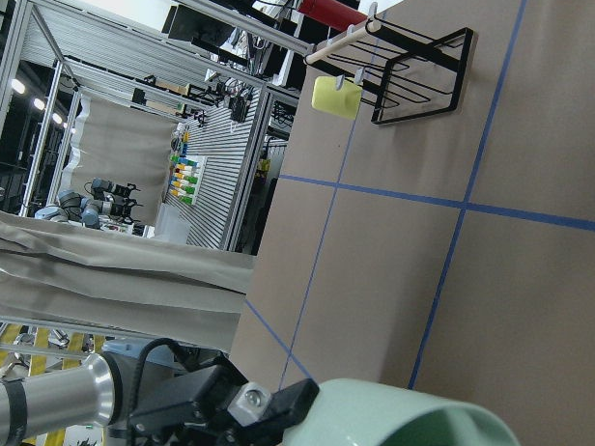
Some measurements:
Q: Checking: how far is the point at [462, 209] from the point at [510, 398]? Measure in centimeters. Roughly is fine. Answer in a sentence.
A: The 3D distance between the point at [462, 209] and the point at [510, 398] comes to 25 centimeters.
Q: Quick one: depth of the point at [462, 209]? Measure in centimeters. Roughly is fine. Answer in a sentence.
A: From where the picture was taken, the point at [462, 209] is about 63 centimeters away.
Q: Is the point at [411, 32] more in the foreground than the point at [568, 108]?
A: no
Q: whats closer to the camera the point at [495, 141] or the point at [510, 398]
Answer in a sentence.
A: When the point at [495, 141] and the point at [510, 398] are compared by distance to the camera, the closer is the point at [510, 398].
